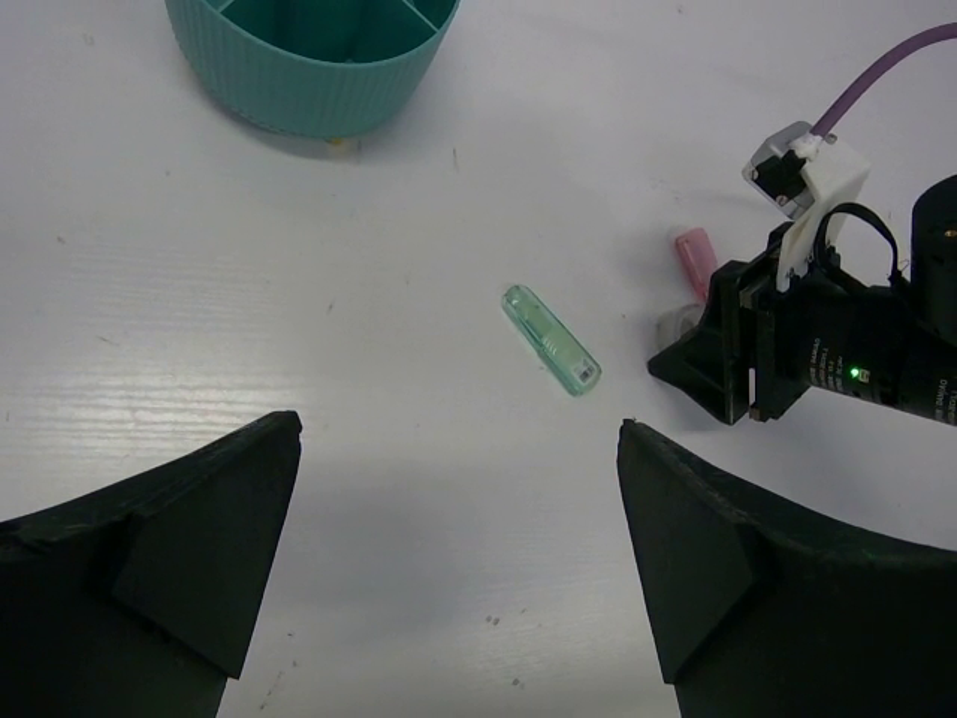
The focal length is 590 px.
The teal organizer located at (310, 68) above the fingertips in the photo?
Yes.
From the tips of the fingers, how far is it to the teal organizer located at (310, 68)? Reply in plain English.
The distance from the fingertips to the teal organizer is 21.1 cm.
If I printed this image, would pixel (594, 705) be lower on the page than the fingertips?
Yes.
